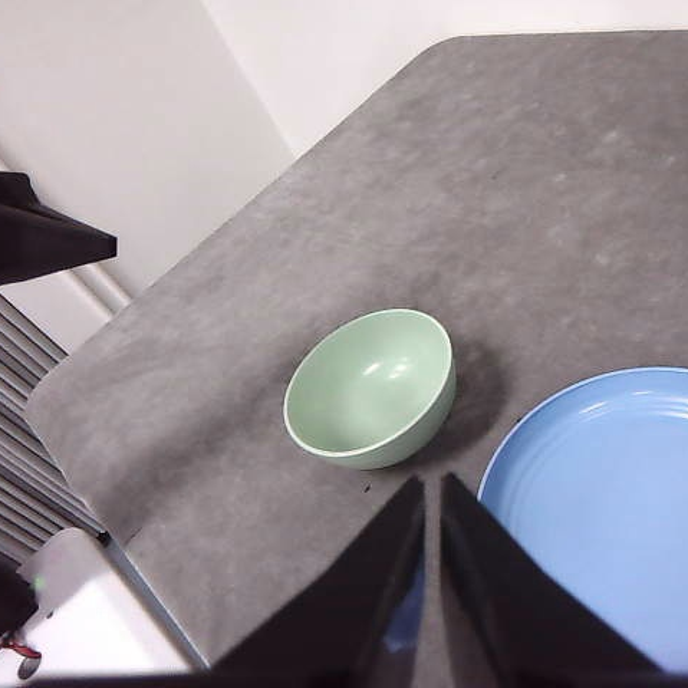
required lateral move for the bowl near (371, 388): Left
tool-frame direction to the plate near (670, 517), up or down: Down
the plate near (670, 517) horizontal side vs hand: Right
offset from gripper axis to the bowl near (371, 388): Left 4.8 centimetres and down 15.7 centimetres
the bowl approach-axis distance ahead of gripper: 37.8 centimetres
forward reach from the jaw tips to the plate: 20.8 centimetres
